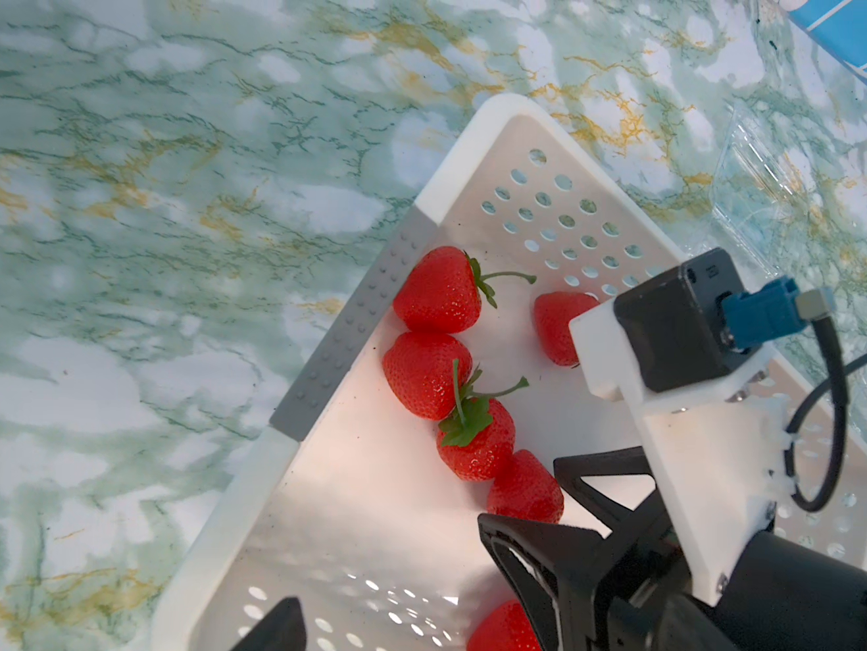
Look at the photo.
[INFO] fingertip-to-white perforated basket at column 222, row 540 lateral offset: left: 2.7in
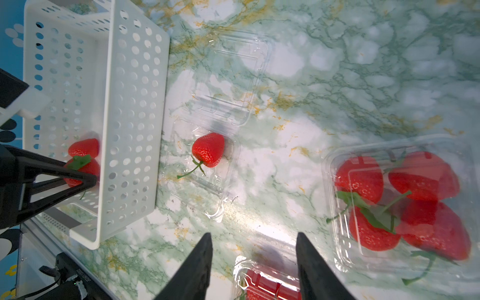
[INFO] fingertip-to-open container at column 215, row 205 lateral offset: left: 2.0in
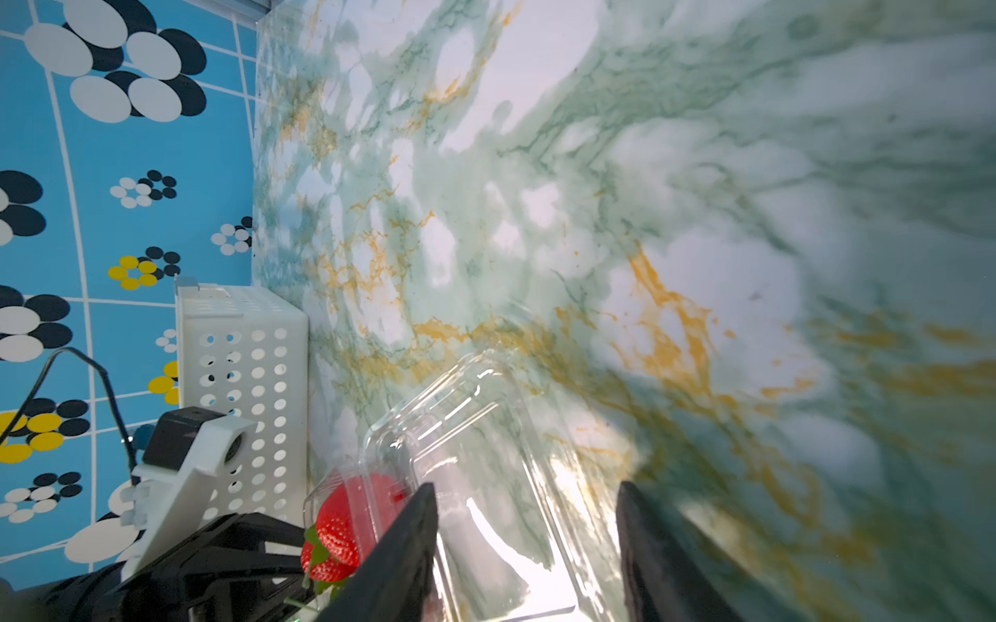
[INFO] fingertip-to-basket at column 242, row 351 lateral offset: left: 8.5in
